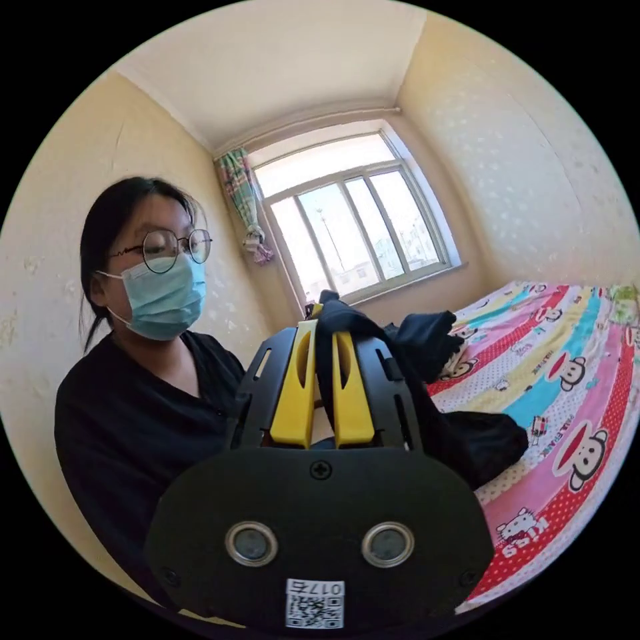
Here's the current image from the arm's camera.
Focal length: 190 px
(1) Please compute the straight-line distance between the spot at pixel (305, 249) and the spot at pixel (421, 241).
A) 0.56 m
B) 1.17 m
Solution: B)
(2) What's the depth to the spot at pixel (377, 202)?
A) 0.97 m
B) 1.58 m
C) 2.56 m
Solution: B)
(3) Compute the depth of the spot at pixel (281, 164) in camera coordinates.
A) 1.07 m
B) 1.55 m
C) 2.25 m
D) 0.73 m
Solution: B)
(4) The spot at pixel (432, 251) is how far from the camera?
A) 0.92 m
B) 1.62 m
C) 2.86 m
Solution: B)
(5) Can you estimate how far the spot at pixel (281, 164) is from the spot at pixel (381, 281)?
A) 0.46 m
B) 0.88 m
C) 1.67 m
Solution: C)
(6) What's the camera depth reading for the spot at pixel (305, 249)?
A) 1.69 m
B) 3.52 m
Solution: A)
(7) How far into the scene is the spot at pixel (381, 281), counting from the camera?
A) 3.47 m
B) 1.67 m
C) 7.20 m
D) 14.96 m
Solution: B)
